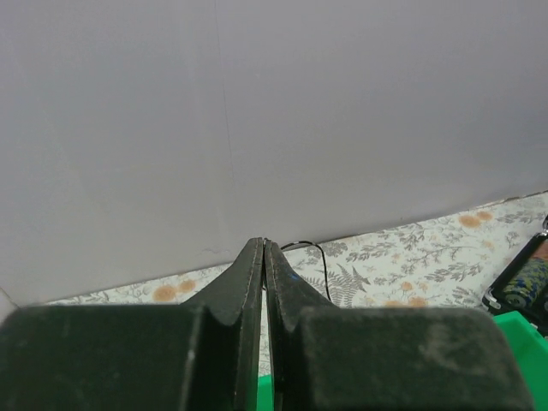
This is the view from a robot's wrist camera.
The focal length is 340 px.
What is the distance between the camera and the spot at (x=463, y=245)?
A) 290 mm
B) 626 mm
B
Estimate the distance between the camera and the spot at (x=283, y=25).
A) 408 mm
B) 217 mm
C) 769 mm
A
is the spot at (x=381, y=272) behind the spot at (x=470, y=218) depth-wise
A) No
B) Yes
A
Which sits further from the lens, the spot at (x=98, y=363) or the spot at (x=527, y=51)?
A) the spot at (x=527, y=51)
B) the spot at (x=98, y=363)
A
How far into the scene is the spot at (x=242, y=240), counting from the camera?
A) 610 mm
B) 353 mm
A
